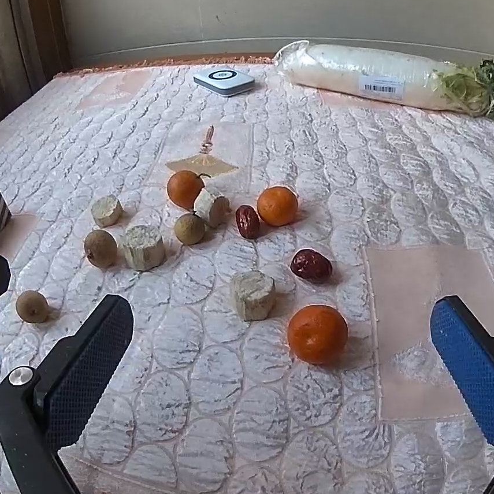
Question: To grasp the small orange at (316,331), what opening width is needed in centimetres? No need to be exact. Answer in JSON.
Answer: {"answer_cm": 3}

